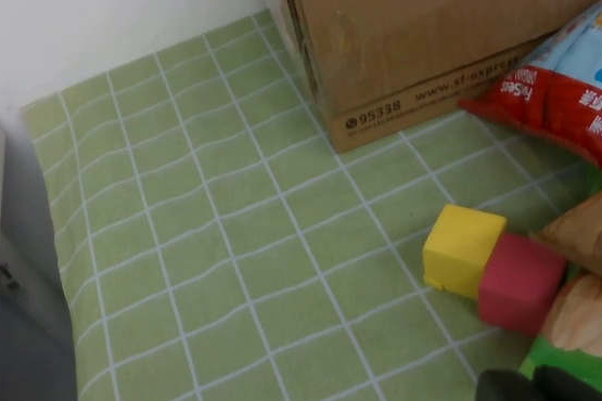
Give me the width of the yellow cube at pixel (462, 248), please.
Answer: 3.5 centimetres
Along its longest axis, how long is the yellow cube at pixel (462, 248)?
Answer: 5.0 centimetres
Tell me the distance from the viewpoint to the red cube at pixel (520, 282).
Answer: 33.8 centimetres
